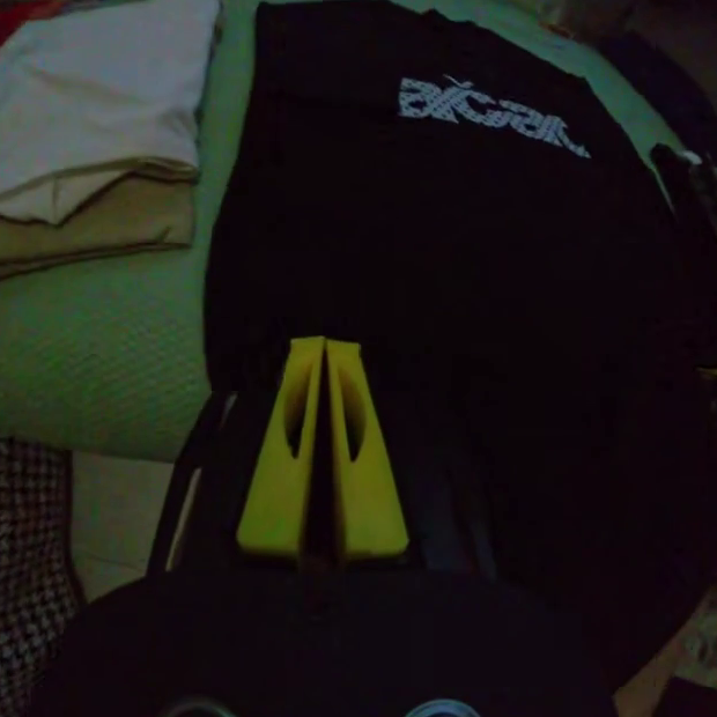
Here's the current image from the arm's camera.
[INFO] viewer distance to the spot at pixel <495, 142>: 48 centimeters
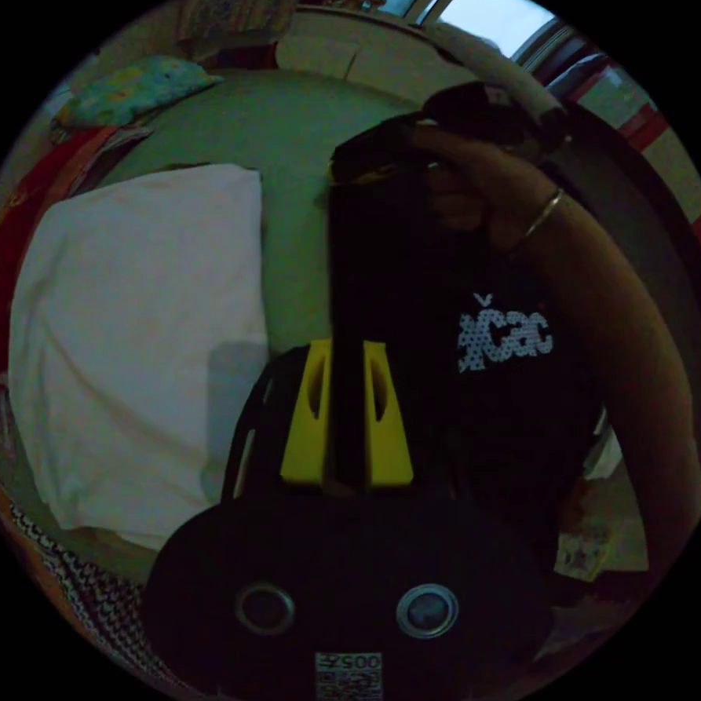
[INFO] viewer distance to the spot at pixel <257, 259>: 27 centimeters
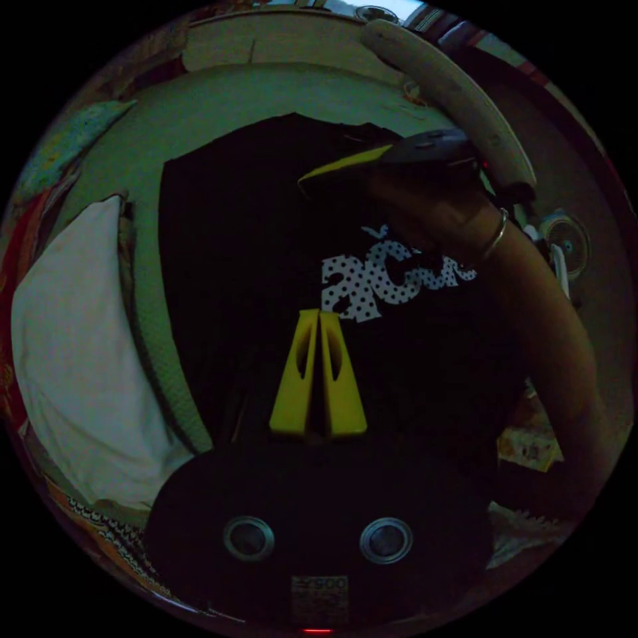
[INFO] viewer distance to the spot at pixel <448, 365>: 37 centimeters
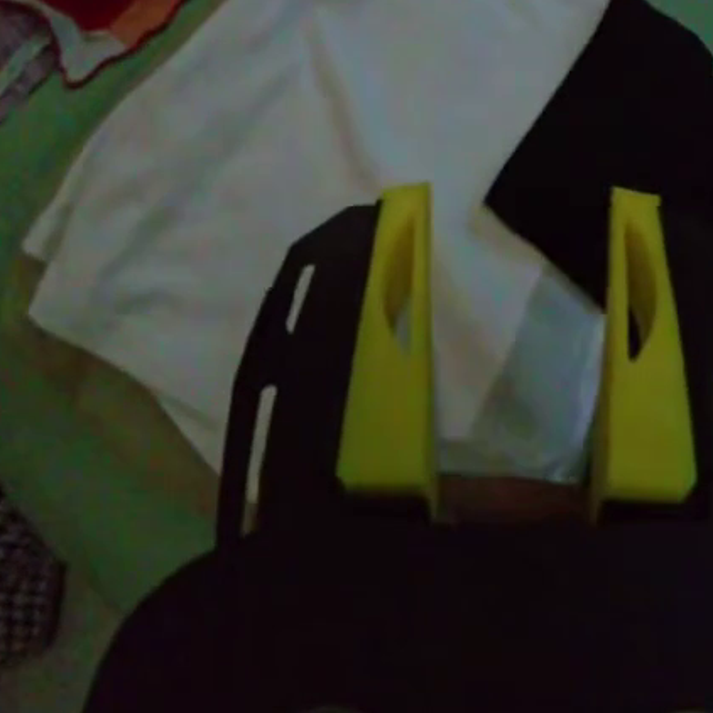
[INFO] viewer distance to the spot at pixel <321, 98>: 34 centimeters
